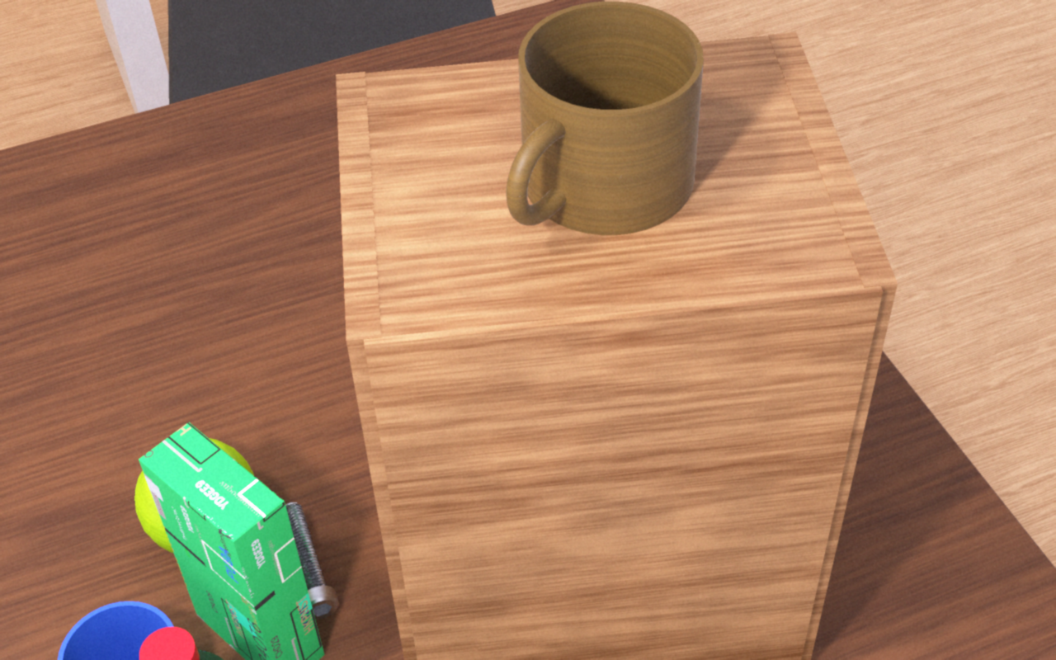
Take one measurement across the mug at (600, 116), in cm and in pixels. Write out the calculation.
True size ~ 8.5 cm
Edges: (520, 109), (698, 126)
Size in pixels = sqrt((698 - 520)**2 + (126 - 109)**2) = 179 px
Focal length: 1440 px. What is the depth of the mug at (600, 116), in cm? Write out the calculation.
Distance from the camera = focal length * true size / size in pixels = 1440 * 8.5 / 179 = 68.4 cm
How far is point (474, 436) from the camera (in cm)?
72.1
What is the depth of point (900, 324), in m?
2.16
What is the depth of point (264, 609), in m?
0.88
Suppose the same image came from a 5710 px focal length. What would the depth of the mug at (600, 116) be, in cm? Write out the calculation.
Distance from the camera = focal length * true size / size in pixels = 5710 * 8.5 / 179 = 271.1 cm
